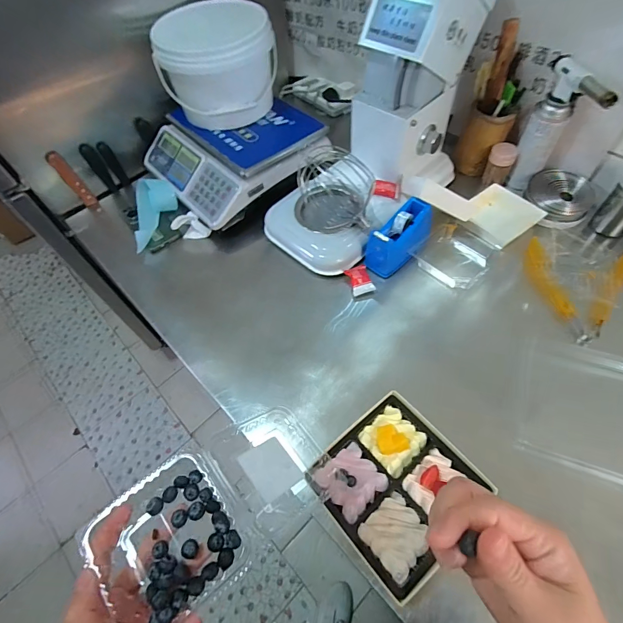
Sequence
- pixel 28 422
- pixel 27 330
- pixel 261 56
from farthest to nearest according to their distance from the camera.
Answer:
pixel 27 330 > pixel 28 422 > pixel 261 56

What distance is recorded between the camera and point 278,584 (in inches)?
41.44

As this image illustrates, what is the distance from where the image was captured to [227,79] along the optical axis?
0.75m

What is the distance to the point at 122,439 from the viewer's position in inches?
51.91

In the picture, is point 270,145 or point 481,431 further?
point 270,145

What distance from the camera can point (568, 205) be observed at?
692mm

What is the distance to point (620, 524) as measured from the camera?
1.456 feet

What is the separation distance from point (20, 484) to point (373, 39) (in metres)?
1.66

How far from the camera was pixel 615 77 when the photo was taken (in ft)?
1.94

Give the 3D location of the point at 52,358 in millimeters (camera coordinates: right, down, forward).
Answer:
(-1102, 200, 1512)

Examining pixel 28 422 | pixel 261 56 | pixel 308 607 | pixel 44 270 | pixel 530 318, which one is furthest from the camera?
pixel 44 270

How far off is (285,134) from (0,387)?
1.50 metres

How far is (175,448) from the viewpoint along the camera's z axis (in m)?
1.30

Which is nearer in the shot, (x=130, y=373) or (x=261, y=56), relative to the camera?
(x=261, y=56)

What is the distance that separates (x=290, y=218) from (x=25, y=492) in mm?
1334

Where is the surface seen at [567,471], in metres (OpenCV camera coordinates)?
(0.341, 0.213, 0.474)

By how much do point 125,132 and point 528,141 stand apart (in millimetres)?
871

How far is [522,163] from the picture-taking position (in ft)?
2.37

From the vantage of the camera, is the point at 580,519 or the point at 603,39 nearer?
the point at 580,519

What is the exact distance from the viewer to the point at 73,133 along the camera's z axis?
0.78 m

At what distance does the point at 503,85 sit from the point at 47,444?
5.701ft

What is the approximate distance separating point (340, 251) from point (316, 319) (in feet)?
0.46

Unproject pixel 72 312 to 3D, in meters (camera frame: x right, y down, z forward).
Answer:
(-1.100, 0.006, 1.637)
